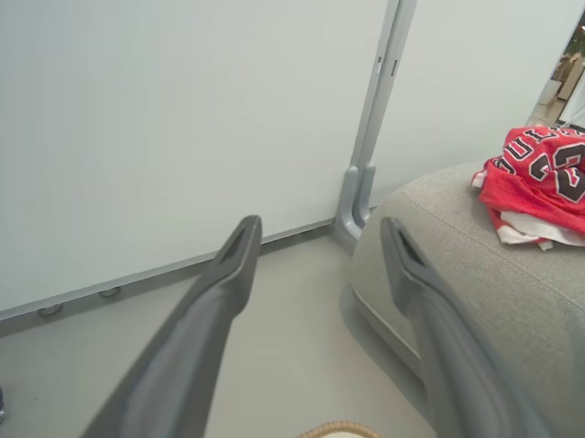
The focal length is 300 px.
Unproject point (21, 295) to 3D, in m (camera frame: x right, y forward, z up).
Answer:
(-0.438, 0.493, -0.124)

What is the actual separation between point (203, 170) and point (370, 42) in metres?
0.422

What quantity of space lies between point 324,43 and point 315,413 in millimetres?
645

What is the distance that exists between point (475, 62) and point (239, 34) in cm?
71.1

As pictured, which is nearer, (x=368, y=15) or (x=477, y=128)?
(x=368, y=15)

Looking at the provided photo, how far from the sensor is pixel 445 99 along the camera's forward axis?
0.805 metres

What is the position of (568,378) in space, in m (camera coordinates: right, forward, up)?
(0.302, 0.299, -0.177)

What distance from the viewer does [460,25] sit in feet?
2.231

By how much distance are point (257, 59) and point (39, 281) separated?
0.507 m

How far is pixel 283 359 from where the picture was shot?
56.0 centimetres

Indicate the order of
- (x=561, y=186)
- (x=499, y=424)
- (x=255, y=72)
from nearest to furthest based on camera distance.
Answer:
(x=499, y=424) < (x=561, y=186) < (x=255, y=72)

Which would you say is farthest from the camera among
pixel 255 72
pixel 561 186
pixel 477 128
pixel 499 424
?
pixel 477 128

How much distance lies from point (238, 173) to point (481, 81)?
0.806 meters

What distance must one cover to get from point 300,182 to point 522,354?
0.504 meters

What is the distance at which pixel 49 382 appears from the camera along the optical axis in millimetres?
482

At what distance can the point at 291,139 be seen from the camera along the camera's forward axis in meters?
0.611

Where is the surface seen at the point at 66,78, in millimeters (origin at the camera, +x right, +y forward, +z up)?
(-282, 372, 175)

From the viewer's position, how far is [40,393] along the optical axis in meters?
0.467

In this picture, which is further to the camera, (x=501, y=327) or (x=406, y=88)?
(x=406, y=88)

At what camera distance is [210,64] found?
451 mm

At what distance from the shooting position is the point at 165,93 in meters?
0.441

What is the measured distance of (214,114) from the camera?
0.497 meters

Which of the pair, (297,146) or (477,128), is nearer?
(297,146)
